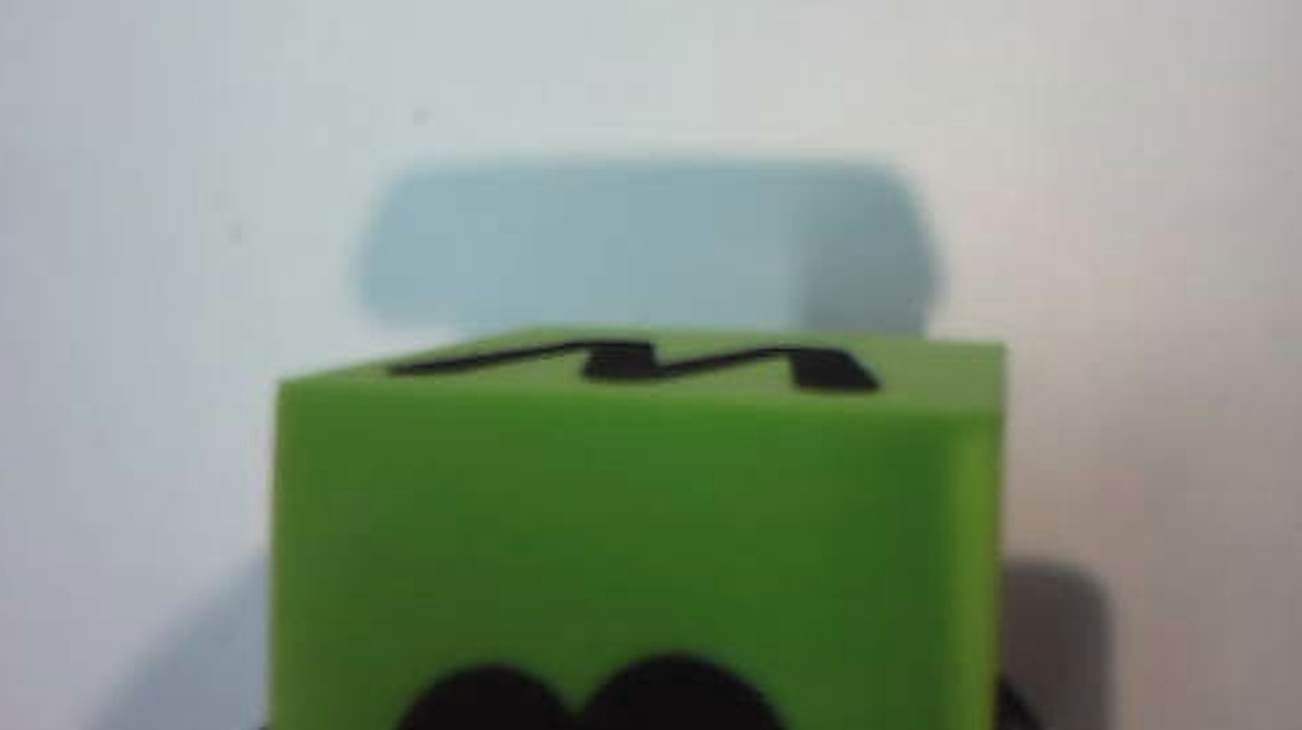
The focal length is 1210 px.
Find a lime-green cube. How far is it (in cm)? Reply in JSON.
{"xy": [634, 607], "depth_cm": 8.0}
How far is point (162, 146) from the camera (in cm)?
18.6
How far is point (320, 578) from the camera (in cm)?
8.3
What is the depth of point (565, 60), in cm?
18.0
